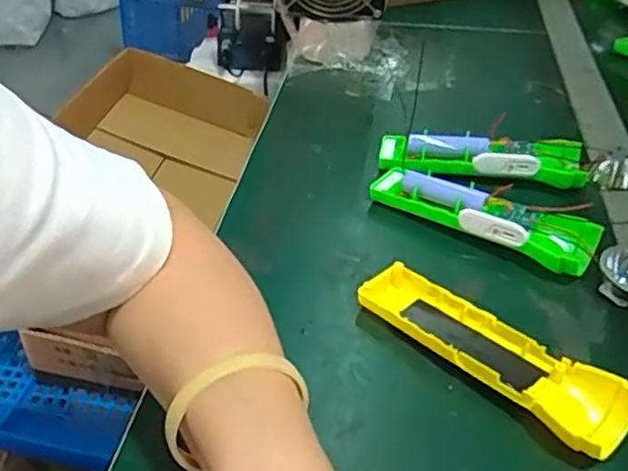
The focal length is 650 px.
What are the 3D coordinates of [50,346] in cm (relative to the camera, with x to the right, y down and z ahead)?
(-24.1, 10.3, 57.8)

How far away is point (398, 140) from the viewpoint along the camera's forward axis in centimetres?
60.6

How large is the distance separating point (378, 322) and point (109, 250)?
22.2 centimetres

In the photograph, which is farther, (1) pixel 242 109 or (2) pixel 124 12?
(2) pixel 124 12

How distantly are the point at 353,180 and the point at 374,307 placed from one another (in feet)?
0.53

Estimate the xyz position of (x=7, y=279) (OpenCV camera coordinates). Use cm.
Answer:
(-12.1, 1.8, 24.6)

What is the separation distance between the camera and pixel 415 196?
21.01 inches

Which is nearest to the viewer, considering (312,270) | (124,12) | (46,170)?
(46,170)

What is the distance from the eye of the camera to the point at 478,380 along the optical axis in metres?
0.41

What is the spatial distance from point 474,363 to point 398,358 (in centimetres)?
4.7

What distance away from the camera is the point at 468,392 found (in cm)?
40.9

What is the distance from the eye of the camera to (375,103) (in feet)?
2.27

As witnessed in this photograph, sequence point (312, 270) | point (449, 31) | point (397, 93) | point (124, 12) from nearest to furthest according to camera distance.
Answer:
point (312, 270) < point (397, 93) < point (449, 31) < point (124, 12)

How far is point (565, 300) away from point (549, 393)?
9.3 centimetres

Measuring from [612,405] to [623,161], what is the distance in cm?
26.7

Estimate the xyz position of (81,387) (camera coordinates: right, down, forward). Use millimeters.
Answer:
(-226, 149, 618)

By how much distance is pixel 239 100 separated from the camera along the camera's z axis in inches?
33.69

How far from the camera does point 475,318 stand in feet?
1.44

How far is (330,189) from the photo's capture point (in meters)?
0.57

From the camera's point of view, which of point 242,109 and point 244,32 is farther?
point 244,32

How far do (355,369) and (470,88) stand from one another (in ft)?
1.37

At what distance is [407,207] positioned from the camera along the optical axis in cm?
53.3

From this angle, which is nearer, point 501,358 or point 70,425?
point 501,358
